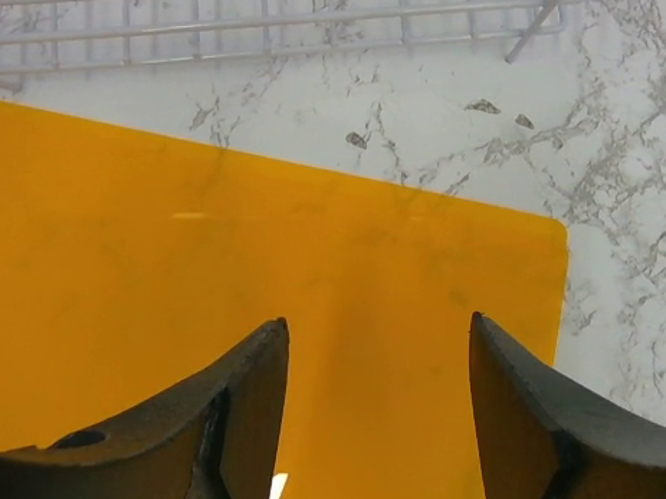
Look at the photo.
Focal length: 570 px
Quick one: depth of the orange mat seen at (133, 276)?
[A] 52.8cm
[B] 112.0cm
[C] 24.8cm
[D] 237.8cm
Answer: C
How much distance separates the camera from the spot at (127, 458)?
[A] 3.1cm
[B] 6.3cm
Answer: B
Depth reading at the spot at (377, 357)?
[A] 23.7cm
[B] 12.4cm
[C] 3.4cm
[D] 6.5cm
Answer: A
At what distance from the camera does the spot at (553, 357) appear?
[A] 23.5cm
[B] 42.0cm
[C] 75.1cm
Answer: A
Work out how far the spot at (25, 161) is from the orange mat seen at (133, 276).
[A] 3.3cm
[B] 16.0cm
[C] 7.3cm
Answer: C
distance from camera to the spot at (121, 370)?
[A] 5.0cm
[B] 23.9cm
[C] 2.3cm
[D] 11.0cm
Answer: B
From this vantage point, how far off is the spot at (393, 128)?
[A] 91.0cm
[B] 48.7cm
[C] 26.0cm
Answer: C
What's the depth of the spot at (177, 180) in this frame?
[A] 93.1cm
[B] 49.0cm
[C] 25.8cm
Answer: C
